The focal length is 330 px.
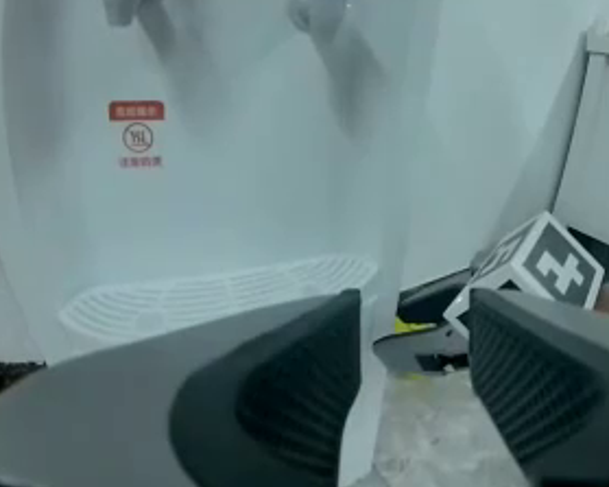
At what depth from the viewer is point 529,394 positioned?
0.257 ft

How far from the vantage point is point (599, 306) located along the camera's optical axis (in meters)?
0.17

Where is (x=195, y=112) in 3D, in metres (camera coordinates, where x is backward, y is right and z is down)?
(-0.208, -0.074, -0.080)

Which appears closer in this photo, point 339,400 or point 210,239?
point 339,400

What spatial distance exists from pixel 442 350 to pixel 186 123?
247mm

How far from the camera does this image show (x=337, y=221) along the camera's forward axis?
283mm

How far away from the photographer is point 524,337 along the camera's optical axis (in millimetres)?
77

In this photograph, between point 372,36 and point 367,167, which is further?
point 367,167

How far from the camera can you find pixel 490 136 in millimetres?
635

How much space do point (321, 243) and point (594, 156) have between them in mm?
931

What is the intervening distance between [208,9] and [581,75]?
1.03 m

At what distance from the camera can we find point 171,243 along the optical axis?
0.824 ft

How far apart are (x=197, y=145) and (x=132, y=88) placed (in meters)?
0.06

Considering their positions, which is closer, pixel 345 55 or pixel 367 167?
pixel 345 55

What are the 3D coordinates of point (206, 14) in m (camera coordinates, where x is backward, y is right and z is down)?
(-0.176, -0.070, -0.133)

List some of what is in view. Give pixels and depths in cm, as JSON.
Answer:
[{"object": "dispenser", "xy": [219, 7], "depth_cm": 17.6}]

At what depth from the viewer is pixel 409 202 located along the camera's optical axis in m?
0.26

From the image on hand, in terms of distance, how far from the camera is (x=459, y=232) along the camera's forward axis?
0.76 meters
